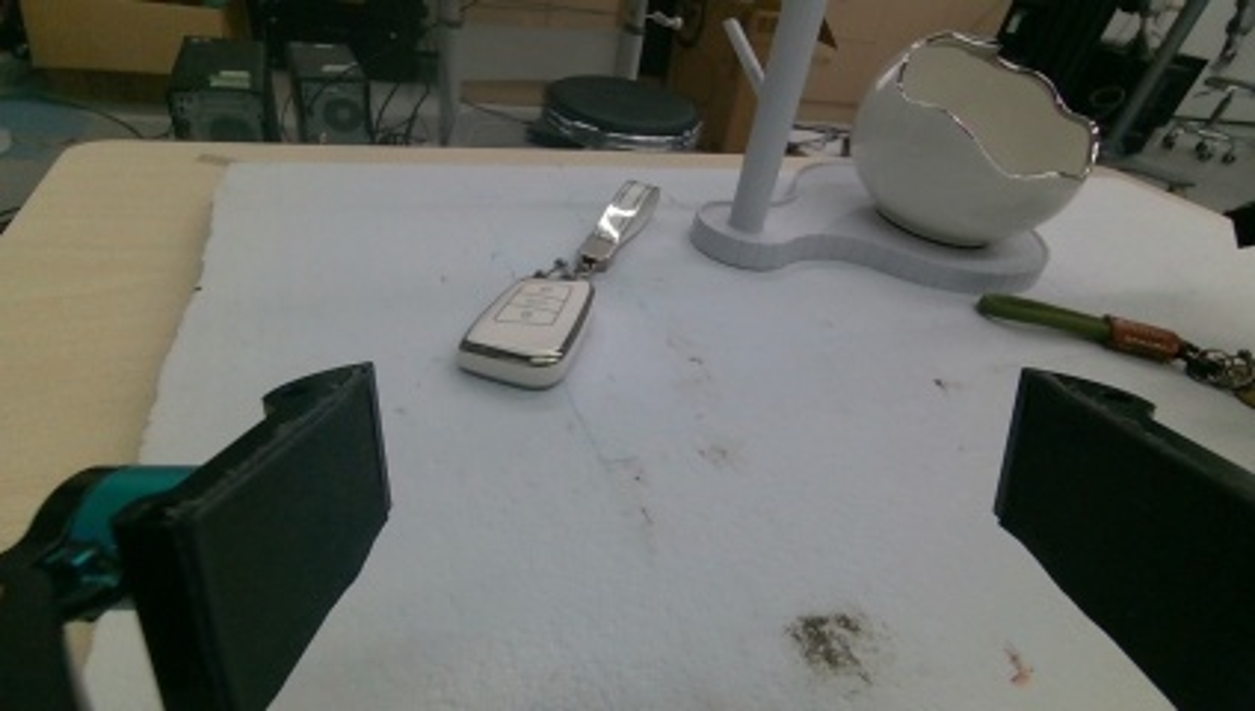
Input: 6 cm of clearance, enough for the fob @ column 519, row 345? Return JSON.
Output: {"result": true}
